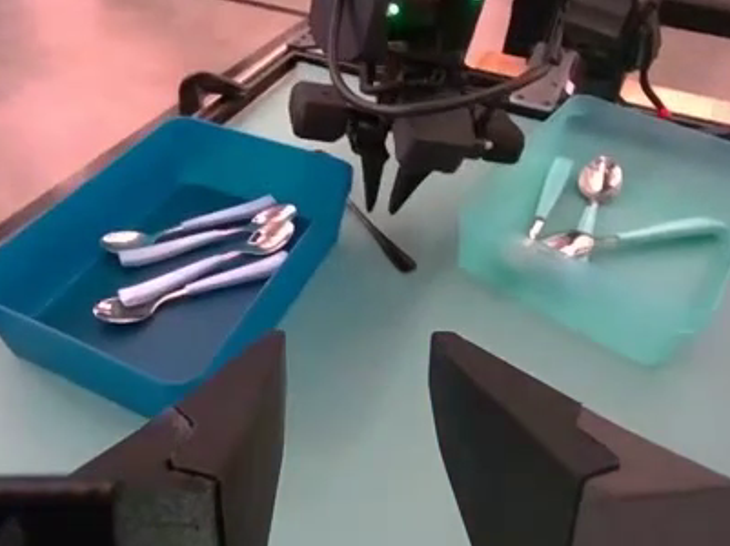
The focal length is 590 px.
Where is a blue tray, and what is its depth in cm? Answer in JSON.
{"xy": [201, 166], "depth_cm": 56.9}
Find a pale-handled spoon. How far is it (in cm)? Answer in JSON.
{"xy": [111, 312], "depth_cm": 44.6}
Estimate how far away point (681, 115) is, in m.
0.659
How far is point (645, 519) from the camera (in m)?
0.049
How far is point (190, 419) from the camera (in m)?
0.071
